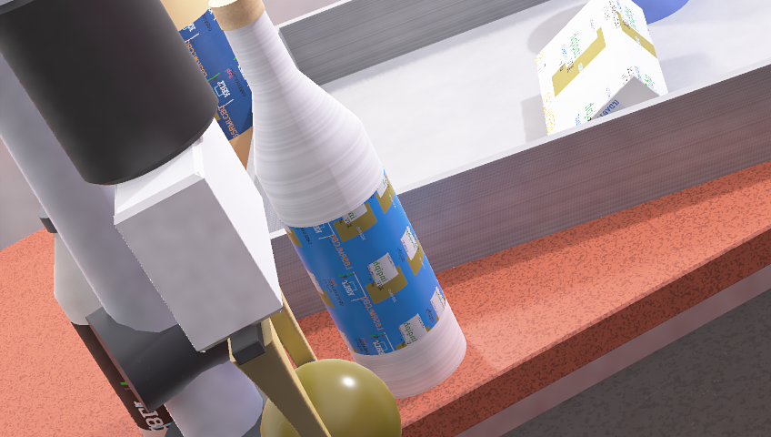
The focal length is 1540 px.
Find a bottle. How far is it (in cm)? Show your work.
Position in the image: (342, 214)
Edges: (278, 215), (381, 163)
Apparent span = sqrt((381 - 278)^2 + (215 - 163)^2) = 115 px
Actual span ≈ 7.4 cm
Depth = focal length * actual span / apparent span = 1540 * 7.4 / 115 = 99.1 cm
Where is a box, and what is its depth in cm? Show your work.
Position in the image: (598, 65)
Edges: (539, 78), (650, 39)
Apparent span = sqrt((650 - 539)^2 + (78 - 39)^2) = 118 px
Actual span ≈ 9.9 cm
Depth = focal length * actual span / apparent span = 1540 * 9.9 / 118 = 129.2 cm
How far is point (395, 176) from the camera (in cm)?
130.7
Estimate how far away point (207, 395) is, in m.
1.01
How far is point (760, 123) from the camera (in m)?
1.09
